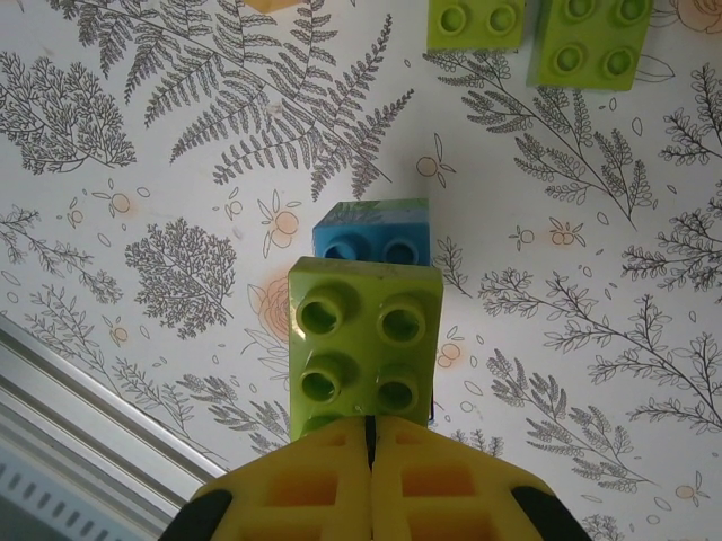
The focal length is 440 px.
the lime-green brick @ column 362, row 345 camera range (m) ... 0.102
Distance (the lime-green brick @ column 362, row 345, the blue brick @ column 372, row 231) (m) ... 0.041
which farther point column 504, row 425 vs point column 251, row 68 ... point column 504, row 425
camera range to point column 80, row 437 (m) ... 0.263
